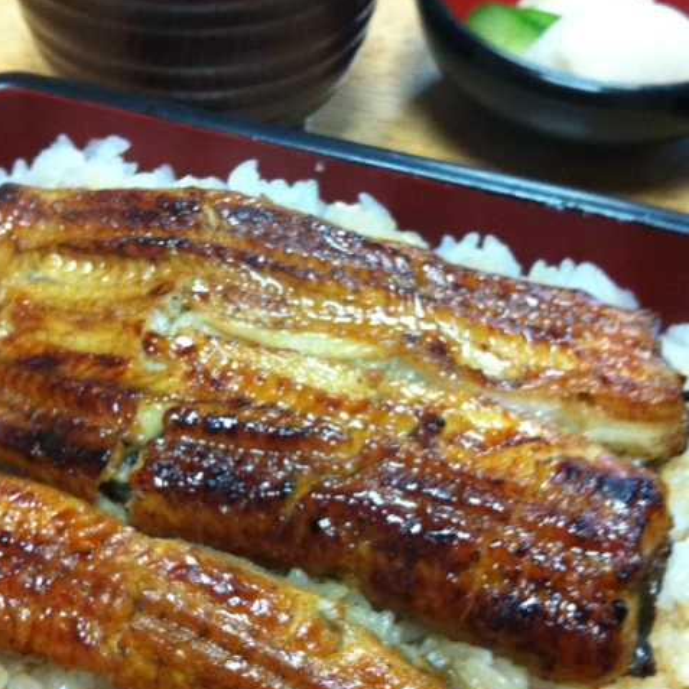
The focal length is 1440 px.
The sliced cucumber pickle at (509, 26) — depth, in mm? 352 millimeters
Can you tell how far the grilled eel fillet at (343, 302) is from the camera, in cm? 27.6 centimeters
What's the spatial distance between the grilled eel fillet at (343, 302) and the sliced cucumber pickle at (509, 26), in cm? 11.2 centimeters
